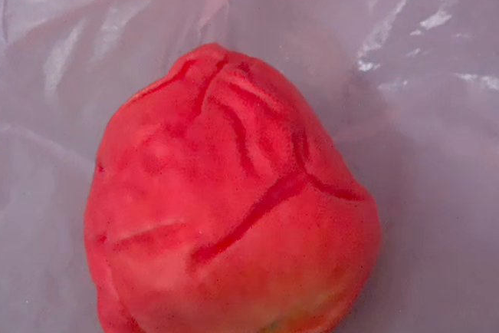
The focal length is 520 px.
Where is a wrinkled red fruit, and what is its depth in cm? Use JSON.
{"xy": [231, 215], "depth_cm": 11.8}
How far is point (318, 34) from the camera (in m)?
0.19
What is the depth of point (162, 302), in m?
0.12
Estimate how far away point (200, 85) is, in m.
0.14
